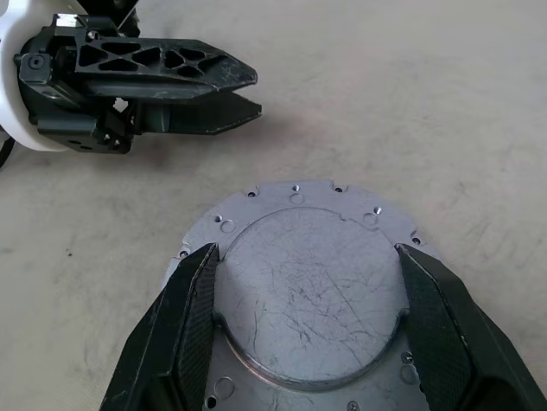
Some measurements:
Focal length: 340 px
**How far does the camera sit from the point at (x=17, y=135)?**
Around 5.4 in.

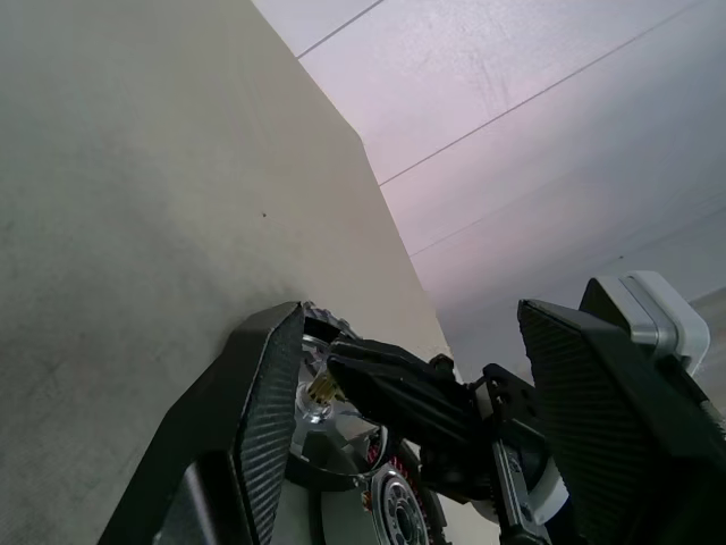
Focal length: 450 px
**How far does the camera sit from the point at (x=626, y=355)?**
Around 2.8 in.

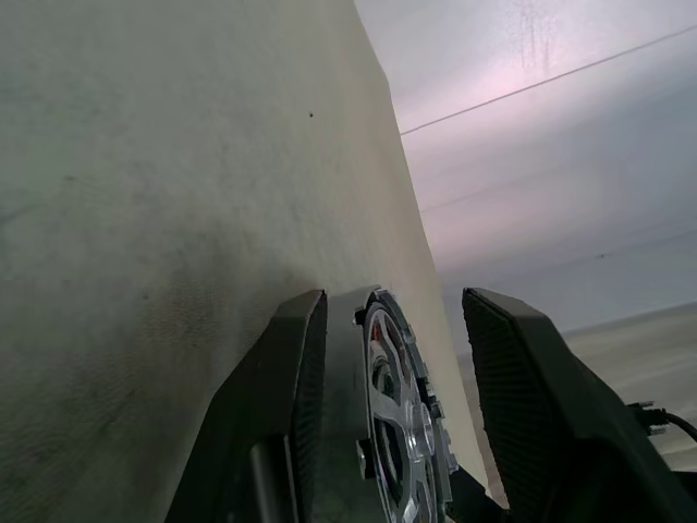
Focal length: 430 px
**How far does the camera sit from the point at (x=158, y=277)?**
Around 3.4 in.

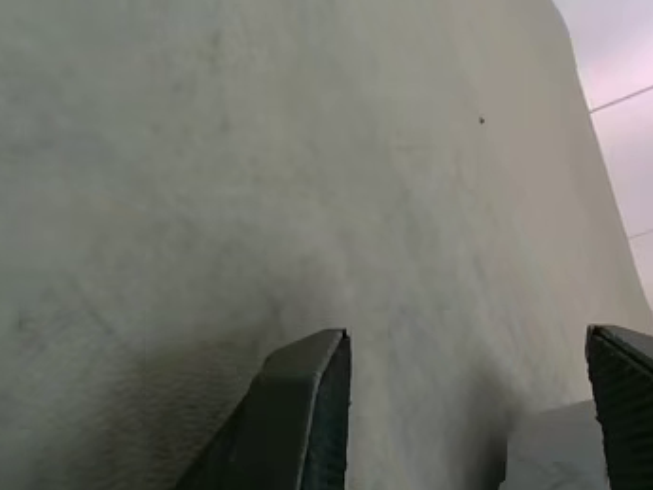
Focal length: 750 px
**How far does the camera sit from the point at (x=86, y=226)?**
Around 3.5 in.

